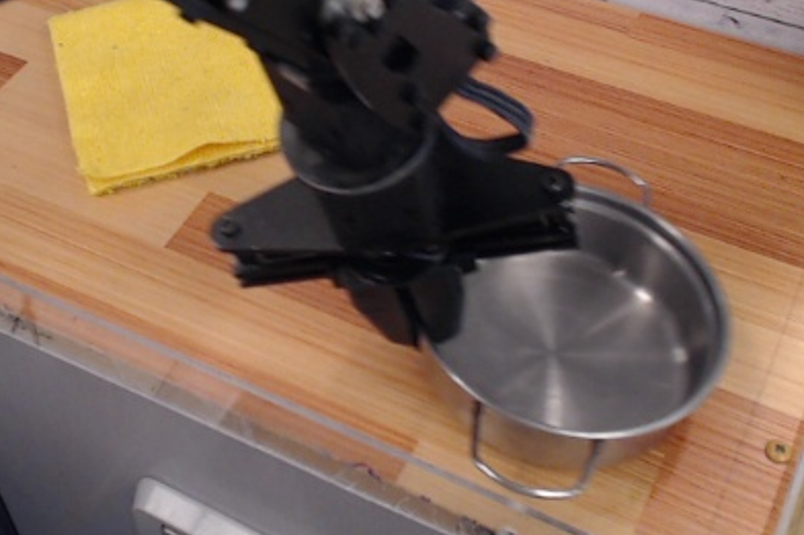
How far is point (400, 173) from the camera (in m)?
0.299
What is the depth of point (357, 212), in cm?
32.6
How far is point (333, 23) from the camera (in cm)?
24.1
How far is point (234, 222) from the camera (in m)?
0.353
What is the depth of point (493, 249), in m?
0.360
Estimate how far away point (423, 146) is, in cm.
30.1
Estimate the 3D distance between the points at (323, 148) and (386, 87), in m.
0.042
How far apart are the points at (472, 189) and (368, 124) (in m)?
0.066
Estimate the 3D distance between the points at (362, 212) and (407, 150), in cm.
3.2
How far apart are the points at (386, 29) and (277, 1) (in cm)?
3.6
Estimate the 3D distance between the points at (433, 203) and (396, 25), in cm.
8.4
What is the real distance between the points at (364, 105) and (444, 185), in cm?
7.2
